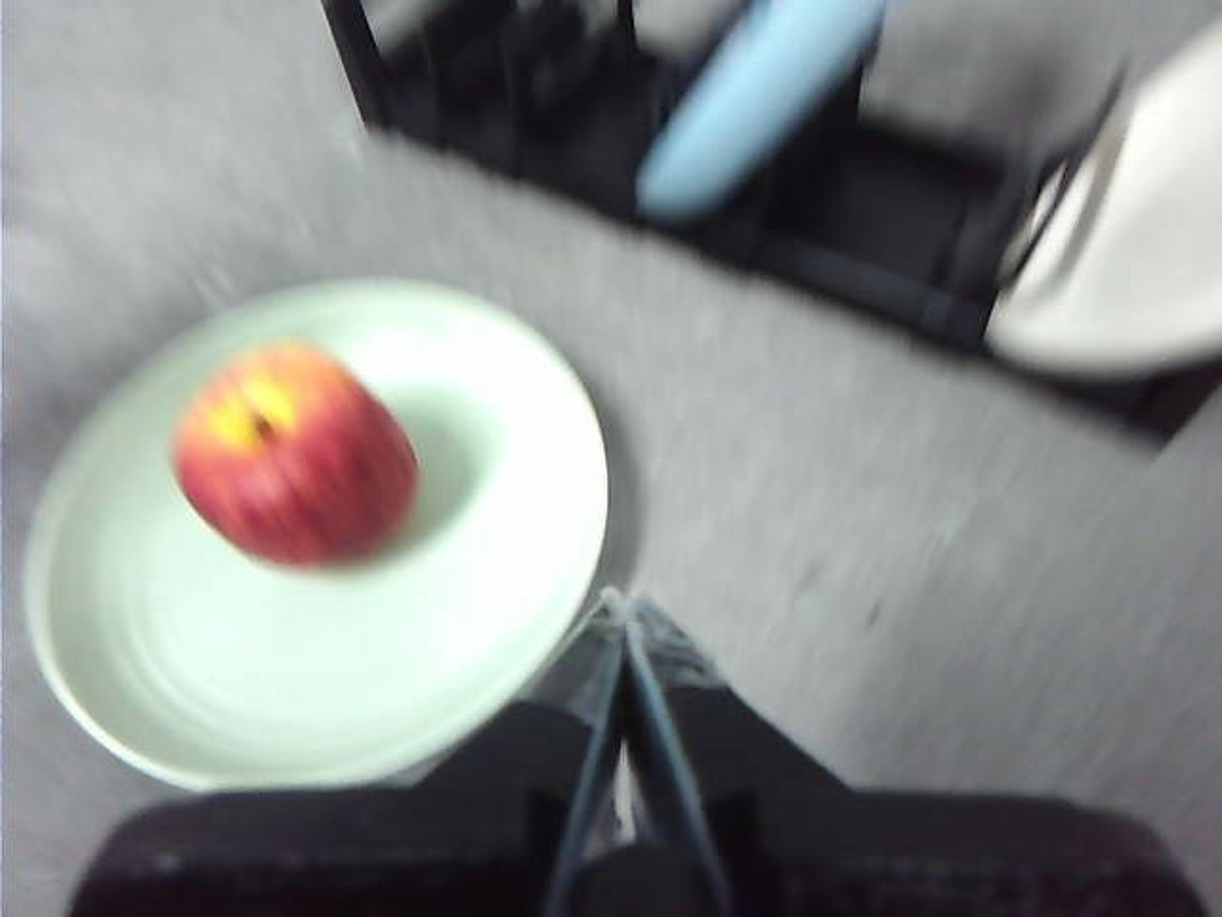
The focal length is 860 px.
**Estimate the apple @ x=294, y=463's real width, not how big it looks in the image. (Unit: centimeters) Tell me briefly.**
Roughly 7.6 cm.

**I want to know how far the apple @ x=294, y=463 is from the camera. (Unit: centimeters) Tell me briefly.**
Around 25.7 cm.

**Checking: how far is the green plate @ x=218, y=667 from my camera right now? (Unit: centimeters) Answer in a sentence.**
It's 29.1 cm away.

